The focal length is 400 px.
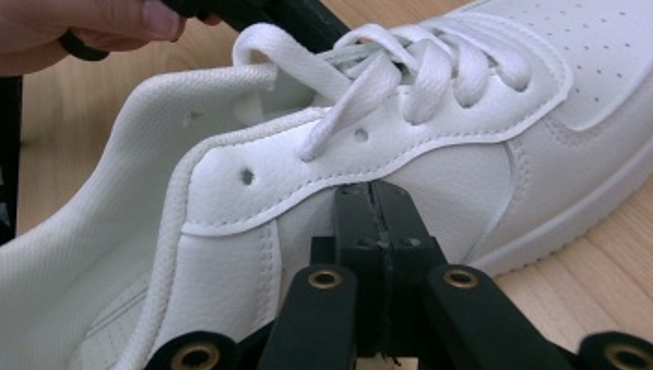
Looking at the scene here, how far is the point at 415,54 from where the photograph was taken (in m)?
0.12

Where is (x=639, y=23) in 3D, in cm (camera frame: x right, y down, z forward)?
(10.0, -5.2, 12.6)

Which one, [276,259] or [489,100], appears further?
[489,100]

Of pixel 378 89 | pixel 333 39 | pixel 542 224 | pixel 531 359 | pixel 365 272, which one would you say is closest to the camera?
pixel 531 359

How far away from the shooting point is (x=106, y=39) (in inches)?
7.38

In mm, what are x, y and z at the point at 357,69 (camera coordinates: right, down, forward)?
(9, -34, 117)

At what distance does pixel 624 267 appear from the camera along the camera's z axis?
0.14 meters

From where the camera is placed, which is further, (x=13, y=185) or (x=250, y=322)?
(x=13, y=185)

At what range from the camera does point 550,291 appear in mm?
143

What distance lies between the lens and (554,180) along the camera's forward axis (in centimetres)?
12.1

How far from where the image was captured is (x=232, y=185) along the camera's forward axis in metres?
0.11

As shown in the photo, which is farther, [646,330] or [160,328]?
[646,330]

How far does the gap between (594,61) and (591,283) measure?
0.08 metres

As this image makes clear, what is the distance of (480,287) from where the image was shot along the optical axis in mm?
68

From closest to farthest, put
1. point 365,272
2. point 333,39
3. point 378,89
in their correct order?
point 365,272 < point 378,89 < point 333,39

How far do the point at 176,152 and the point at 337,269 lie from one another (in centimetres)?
7.3

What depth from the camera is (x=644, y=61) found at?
120 millimetres

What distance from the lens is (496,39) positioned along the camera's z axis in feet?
0.41

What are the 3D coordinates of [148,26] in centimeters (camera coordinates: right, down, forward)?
(-6.8, -6.1, 15.7)

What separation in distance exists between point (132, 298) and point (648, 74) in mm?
178

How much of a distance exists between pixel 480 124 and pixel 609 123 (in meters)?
0.04

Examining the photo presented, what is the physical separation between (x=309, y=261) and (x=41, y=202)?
0.24 meters

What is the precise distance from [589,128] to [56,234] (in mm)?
164
